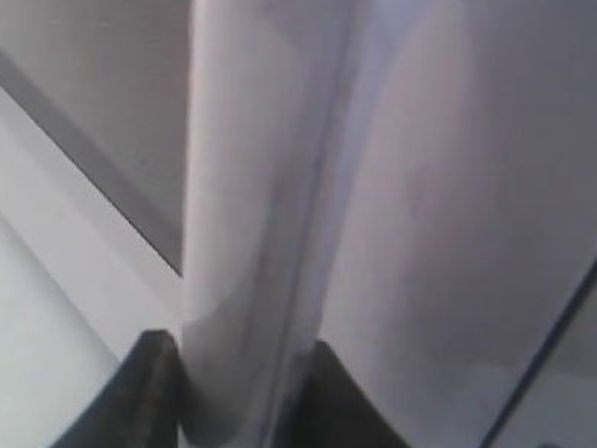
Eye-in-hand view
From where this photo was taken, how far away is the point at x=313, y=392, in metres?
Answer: ~0.098 m
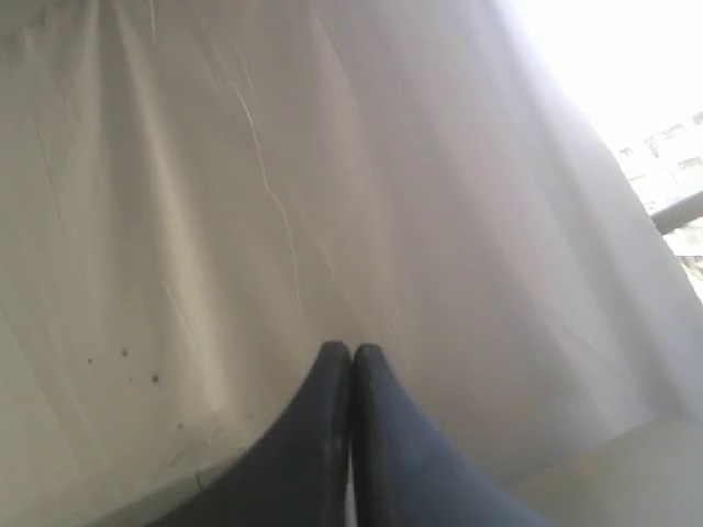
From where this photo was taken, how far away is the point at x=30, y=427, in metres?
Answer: ~0.824 m
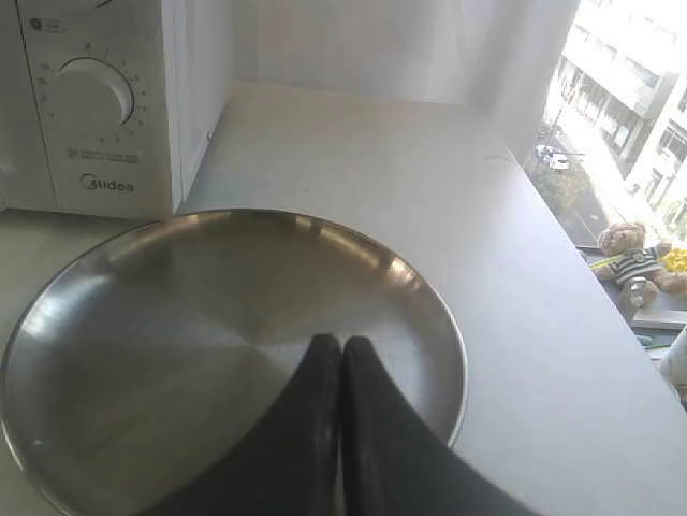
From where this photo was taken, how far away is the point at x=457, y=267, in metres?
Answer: ~0.424 m
